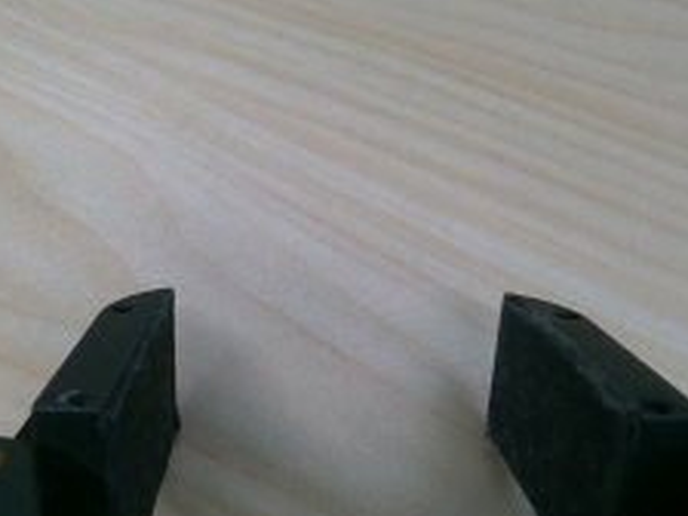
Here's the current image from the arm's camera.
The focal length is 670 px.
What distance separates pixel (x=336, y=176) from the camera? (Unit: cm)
13.3
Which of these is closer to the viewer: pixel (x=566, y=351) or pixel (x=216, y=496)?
pixel (x=566, y=351)
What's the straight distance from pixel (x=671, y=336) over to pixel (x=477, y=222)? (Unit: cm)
3.9
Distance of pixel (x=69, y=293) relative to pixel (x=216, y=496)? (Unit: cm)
4.4
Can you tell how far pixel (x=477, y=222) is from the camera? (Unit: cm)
13.2
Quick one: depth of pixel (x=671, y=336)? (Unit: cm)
12.5
